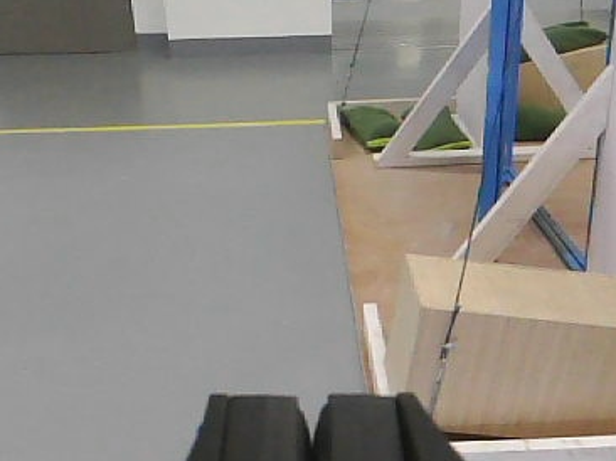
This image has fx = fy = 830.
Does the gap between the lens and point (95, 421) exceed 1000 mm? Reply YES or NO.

YES

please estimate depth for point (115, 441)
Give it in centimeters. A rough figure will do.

159 cm

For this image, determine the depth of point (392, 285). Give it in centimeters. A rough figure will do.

213 cm

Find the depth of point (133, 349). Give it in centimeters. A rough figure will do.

191 cm

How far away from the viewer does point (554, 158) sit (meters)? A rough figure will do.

1.85 m

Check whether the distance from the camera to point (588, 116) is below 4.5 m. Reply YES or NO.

YES

